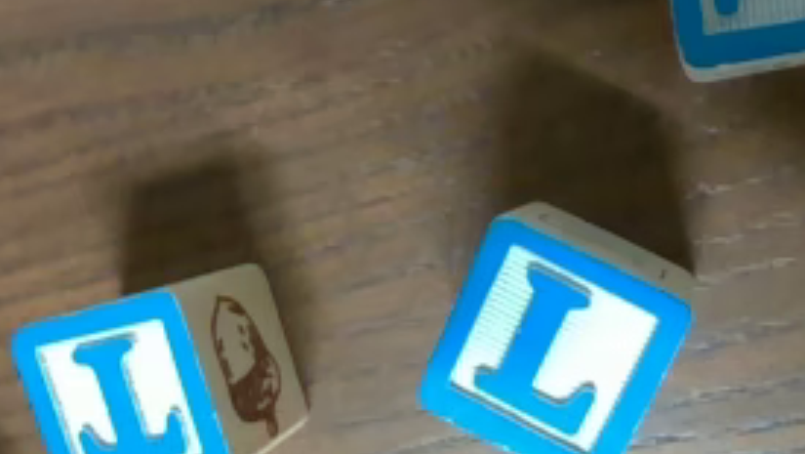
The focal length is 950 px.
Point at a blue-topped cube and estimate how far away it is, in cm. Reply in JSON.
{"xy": [569, 326], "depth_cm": 12.9}
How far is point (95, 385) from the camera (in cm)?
14.4
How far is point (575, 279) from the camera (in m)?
0.128
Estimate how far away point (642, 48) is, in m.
0.148
